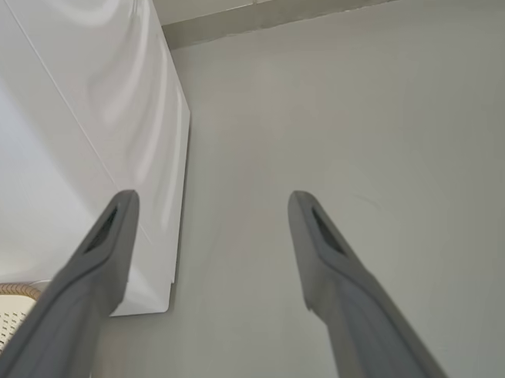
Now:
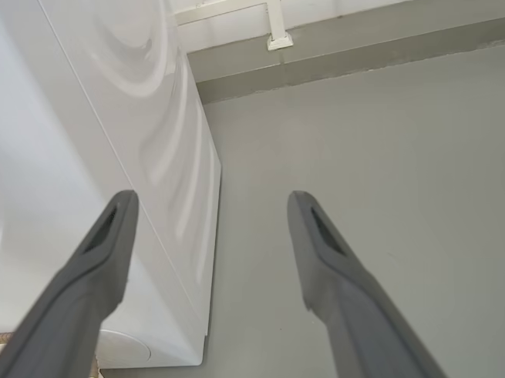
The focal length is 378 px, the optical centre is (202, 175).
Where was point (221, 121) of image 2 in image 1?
[190, 67]
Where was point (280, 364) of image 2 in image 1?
[247, 308]
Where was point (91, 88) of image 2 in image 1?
[19, 4]
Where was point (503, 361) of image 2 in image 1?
[467, 298]
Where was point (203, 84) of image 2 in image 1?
[169, 26]
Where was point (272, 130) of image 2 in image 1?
[244, 75]
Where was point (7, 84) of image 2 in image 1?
out of view
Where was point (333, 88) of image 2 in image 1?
[308, 30]
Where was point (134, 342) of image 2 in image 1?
hidden
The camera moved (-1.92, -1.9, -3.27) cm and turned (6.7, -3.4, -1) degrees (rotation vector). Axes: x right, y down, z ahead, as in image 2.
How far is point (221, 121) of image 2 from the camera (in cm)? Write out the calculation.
Same point in image 1: (190, 67)
Lens distortion: small
Corrected for the turn = (190, 67) rotated by (-6.7, 3.4, 1) degrees = (214, 113)
Disparity in y = 113 − 121 = -8 px, too small to triangulate
Depth ≈ 107.9 cm
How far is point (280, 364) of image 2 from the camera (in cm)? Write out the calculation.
Same point in image 1: (247, 308)
Lens distortion: small
Corrected for the turn = (247, 308) rotated by (-6.7, 3.4, 1) degrees = (270, 363)
Disparity in x = 270 − 280 = -10 px
Pixels from centre = 270 − 202 = 68 px
Depth = (focal length × move right − pixels from centre × move ahead) ÷ disparity = (378 × (-1.92) − 68 × (-3.27)) ÷ (-10) = (-725.76 − (-222.36)) ÷ (-10) = -503.4 ÷ (-10) = 50.3 cm
